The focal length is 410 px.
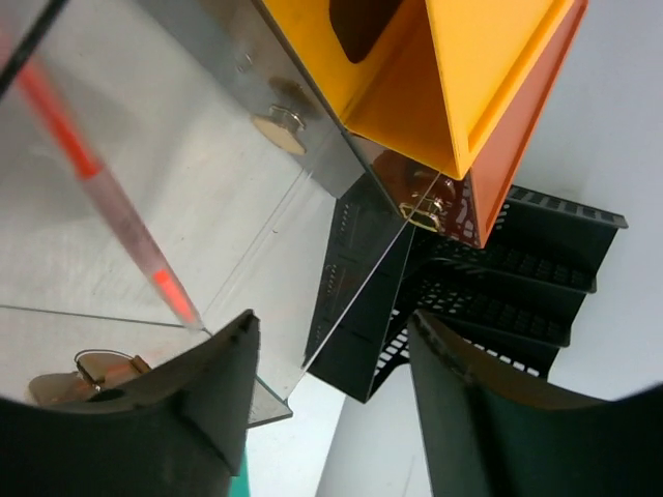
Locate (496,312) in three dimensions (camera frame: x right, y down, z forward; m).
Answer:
(0.237, 0.090, 0.600)

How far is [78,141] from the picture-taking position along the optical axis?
0.182 metres

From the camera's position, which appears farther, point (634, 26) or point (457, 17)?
point (634, 26)

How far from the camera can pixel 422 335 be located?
0.120 metres

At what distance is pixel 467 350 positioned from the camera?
98 millimetres

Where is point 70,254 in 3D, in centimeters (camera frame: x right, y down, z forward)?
(-13.1, 0.1, 19.9)

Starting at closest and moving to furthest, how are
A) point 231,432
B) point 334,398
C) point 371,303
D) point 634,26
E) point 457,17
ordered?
point 231,432 → point 457,17 → point 371,303 → point 634,26 → point 334,398

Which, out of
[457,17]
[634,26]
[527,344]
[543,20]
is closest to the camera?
[457,17]

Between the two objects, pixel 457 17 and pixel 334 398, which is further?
pixel 334 398

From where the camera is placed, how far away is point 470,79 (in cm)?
15.4

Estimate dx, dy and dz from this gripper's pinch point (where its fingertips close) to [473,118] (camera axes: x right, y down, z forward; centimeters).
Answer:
(6.1, -8.0, 2.5)

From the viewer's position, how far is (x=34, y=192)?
0.573 feet

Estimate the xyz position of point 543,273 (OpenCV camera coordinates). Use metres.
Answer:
(0.278, 0.030, 0.544)

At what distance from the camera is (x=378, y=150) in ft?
0.797

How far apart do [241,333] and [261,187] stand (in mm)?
206

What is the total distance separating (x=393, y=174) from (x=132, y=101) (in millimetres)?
158

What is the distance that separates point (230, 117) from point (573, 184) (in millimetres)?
478

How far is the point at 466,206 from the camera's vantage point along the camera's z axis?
0.864ft

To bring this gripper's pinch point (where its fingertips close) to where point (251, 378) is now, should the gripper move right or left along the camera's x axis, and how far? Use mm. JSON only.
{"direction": "left", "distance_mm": 25}

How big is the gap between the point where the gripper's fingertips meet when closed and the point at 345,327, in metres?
0.317

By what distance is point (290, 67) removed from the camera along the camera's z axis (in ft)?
0.610

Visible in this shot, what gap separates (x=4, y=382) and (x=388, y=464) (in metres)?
0.692

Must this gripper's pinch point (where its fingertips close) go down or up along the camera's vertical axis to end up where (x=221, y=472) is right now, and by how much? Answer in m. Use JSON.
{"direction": "down", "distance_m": 0.030}

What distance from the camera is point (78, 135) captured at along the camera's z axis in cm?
18.1

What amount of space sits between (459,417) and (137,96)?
201 millimetres

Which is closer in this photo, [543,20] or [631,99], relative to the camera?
[543,20]

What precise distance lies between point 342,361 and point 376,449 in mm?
372
